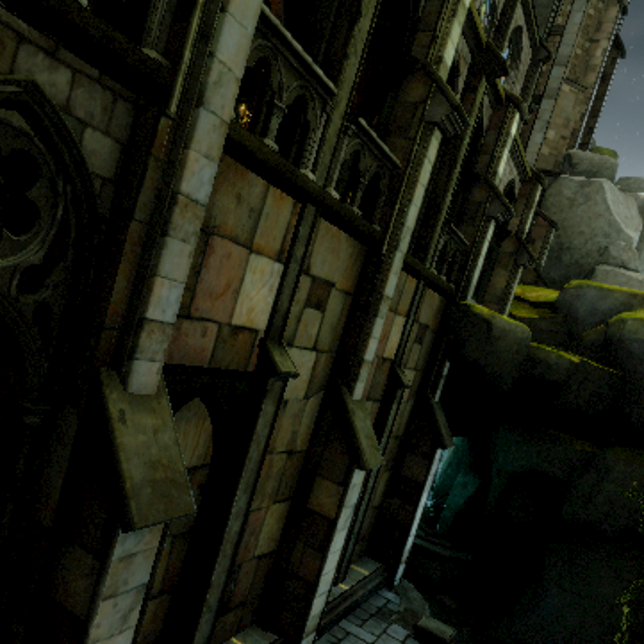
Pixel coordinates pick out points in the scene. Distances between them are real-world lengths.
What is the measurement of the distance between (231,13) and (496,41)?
20561mm

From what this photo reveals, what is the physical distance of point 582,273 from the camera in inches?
1105

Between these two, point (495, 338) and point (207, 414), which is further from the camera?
point (495, 338)

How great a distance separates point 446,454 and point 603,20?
939 inches

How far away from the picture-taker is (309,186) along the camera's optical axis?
8552 mm

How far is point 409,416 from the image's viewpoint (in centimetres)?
1657

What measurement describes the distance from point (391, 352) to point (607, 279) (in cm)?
1746

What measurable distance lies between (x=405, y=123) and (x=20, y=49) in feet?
25.8

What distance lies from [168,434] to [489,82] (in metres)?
12.2

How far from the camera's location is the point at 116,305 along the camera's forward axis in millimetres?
5687

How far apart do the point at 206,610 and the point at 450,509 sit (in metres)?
15.4

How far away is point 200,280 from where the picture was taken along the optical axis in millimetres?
7215

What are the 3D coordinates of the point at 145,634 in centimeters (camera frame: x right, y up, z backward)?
(-264, -466, -801)

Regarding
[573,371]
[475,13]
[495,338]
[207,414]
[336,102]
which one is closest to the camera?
[207,414]

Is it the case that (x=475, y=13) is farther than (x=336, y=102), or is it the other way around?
(x=475, y=13)

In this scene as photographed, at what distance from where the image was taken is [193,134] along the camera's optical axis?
230 inches

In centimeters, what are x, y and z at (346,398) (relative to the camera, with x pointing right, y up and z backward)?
(46, -152, -1097)

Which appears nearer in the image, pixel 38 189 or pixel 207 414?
pixel 38 189

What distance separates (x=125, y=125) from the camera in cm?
571

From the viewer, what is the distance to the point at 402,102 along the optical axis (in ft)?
37.3

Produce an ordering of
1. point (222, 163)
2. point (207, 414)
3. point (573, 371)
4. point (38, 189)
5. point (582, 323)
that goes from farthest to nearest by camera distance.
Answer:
point (582, 323) → point (573, 371) → point (207, 414) → point (222, 163) → point (38, 189)

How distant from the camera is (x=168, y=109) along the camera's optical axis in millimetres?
5732

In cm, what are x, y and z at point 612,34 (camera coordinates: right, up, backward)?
(1475, 1447, -3130)
